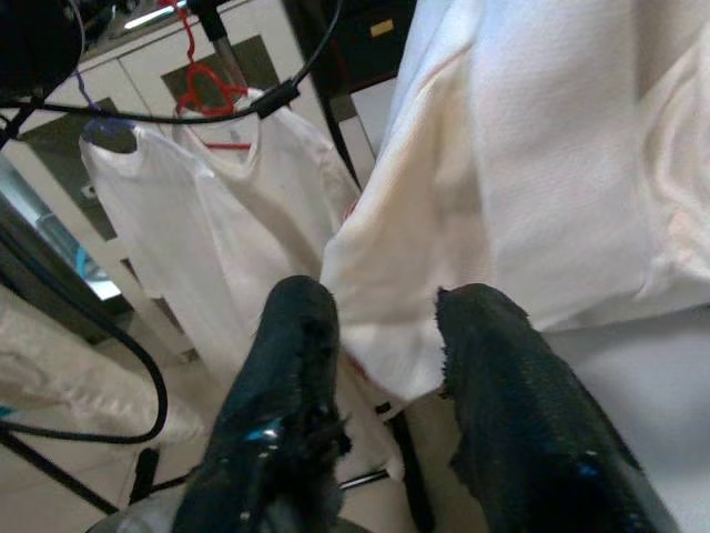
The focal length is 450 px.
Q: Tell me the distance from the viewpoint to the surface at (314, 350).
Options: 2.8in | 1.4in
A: 2.8in
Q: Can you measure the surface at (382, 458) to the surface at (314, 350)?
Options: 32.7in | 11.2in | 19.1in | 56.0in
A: 32.7in
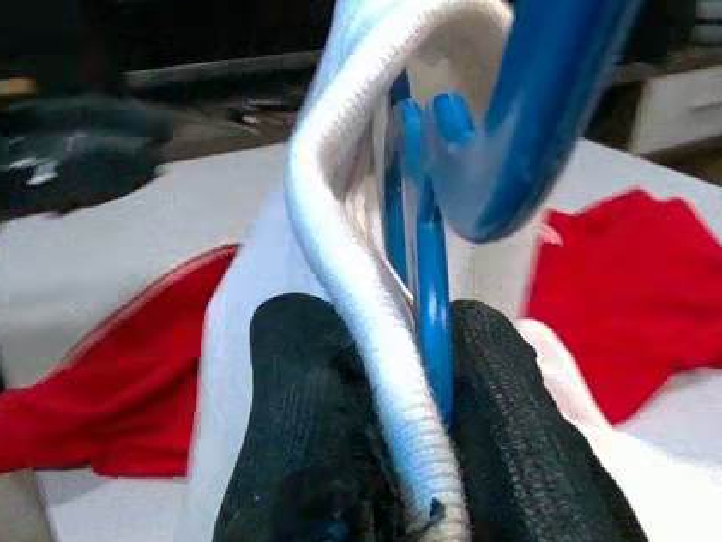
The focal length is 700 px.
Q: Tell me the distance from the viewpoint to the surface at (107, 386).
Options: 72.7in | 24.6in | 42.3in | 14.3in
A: 14.3in
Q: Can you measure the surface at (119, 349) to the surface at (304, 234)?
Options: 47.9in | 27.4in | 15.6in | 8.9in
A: 15.6in
